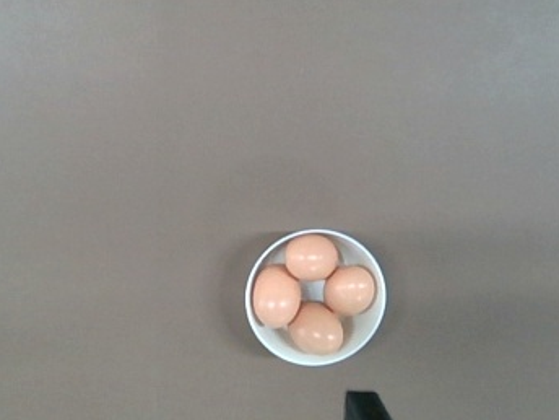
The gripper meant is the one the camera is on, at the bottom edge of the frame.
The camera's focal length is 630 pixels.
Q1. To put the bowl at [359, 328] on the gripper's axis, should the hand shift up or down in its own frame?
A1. down

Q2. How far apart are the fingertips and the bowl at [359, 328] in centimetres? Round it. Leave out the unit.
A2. 41

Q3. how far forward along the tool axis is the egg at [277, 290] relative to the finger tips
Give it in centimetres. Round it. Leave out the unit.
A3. 36

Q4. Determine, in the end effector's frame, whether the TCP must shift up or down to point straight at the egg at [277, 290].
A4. down

